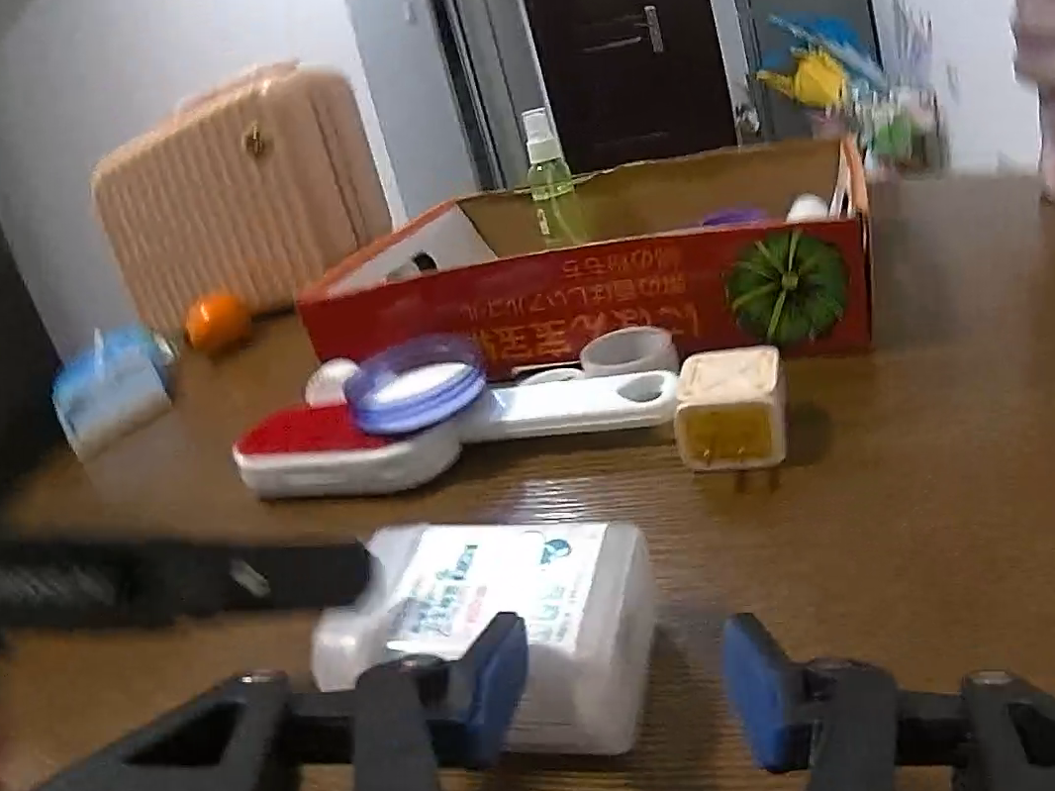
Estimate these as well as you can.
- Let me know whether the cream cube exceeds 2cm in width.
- yes
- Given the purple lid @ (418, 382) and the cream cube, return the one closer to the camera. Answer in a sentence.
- The cream cube is nearer.
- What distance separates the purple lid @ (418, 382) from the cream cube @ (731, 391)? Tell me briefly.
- Around 14.4cm, point to point.
